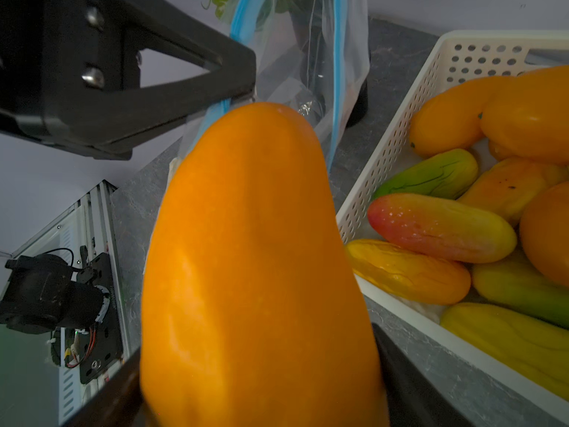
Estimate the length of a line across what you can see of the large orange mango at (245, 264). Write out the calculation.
True size ≈ 5.6 cm
Endpoints: (146, 264), (350, 264)
Size in the image = 350 - 146 = 204 px
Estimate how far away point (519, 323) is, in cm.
20.2
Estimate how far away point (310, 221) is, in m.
0.07
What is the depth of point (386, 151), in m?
0.30
